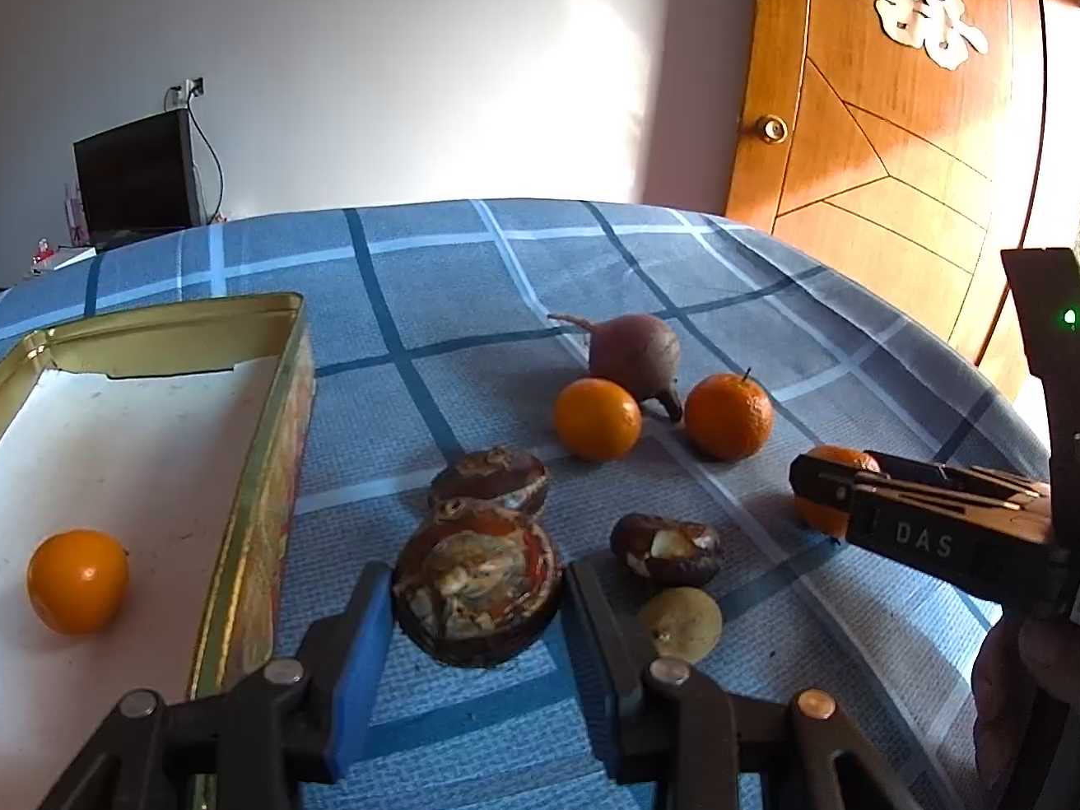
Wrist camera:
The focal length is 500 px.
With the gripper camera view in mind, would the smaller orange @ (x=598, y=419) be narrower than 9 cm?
Yes

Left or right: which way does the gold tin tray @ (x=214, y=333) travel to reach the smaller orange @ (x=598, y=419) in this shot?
right

